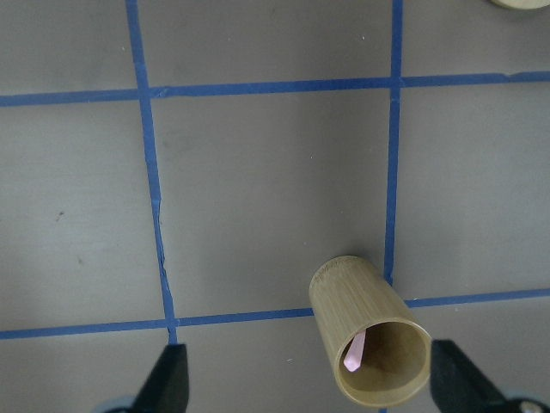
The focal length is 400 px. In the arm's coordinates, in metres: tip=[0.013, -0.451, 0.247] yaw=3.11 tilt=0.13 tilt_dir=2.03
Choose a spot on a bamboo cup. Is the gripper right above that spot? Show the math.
Bamboo cup: at (352, 298)
Spot straight below the gripper: (273, 212)
Error right in the image: about 0.063 m
Error up in the image: about -0.060 m
Image right, in the arm's axes = (cos(yaw), sin(yaw)) = (cos(3.11), sin(3.11)) = (-1.000, 0.032)
Image up, in the arm's axes = (-sin(yaw), cos(yaw)) = (-0.032, -1.000)
Move = error right * image right + error up * image up = 0.063 * (-1.000, 0.032) + (-0.060) * (-0.032, -1.000) = (-0.061, 0.062) m
New position = tip + move = (0.013, -0.451) + (-0.061, 0.062) = (-0.048, -0.389) m
Length of the move = sqrt((-0.061)^2 + 0.062^2) = 0.087 m
Lined up (within 0.02 m)? 0.087 >= 0.02, so no
